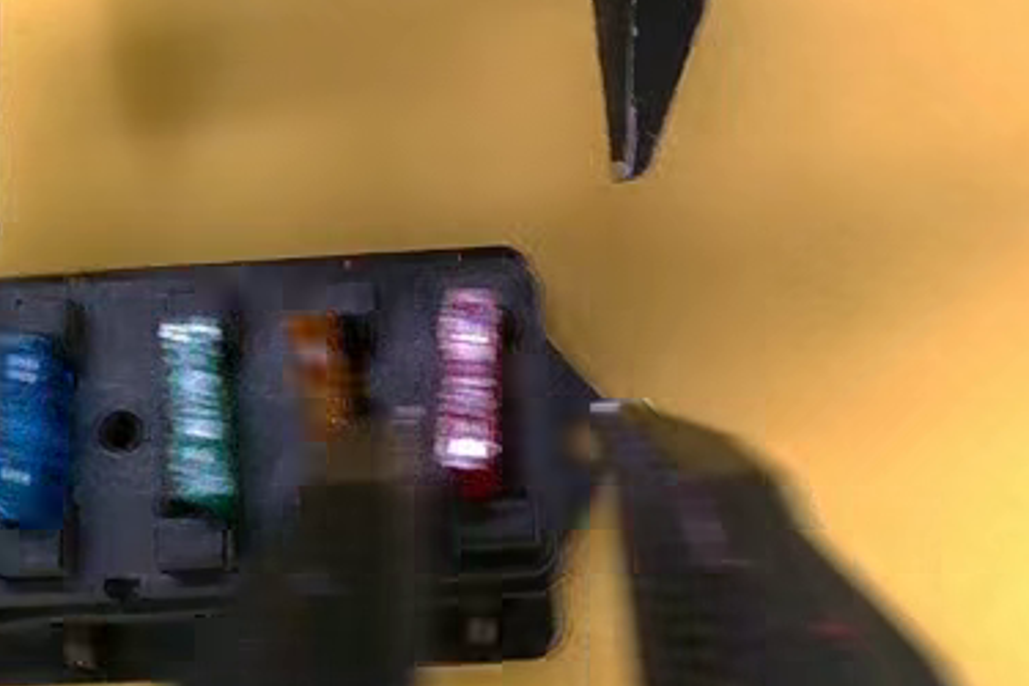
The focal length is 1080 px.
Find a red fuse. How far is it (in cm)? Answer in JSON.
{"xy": [473, 325], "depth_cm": 11.1}
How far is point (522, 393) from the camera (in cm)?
11.1
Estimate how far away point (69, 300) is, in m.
0.112
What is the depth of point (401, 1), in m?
0.152
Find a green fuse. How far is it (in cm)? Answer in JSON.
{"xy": [204, 470], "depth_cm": 10.5}
